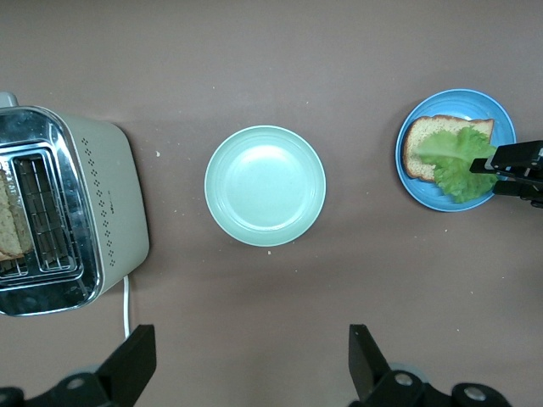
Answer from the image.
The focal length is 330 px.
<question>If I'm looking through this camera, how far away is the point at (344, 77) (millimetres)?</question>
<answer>The point at (344, 77) sits about 538 mm away.</answer>
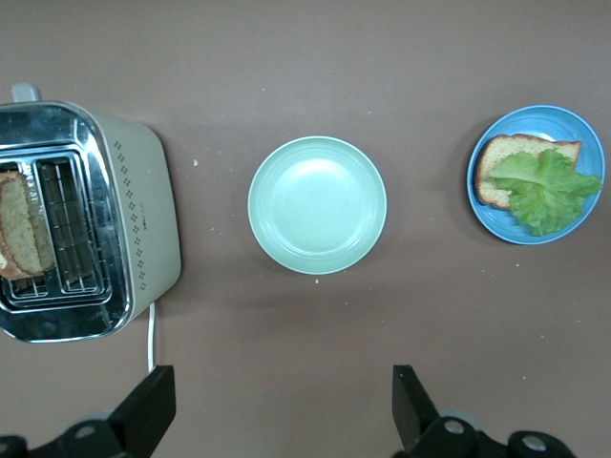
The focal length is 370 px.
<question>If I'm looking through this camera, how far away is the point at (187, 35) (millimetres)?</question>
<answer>The point at (187, 35) sits about 513 mm away.</answer>
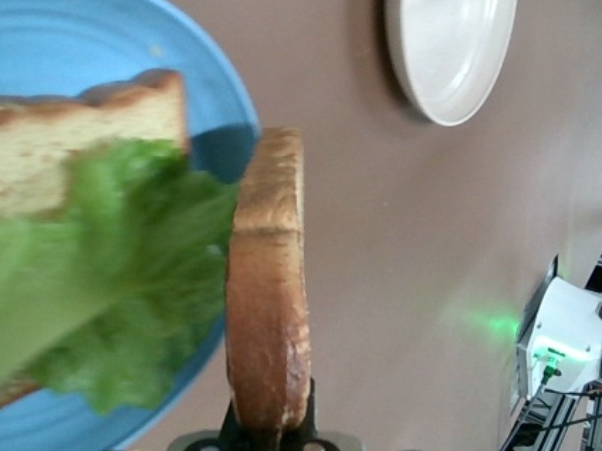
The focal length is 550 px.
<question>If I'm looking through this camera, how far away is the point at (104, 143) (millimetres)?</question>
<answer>The point at (104, 143) sits about 213 mm away.</answer>
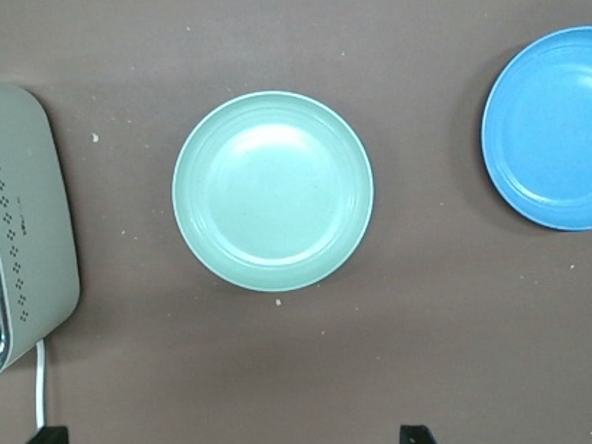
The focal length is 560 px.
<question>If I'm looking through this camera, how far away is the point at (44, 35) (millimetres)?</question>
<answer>The point at (44, 35) sits about 546 mm away.</answer>
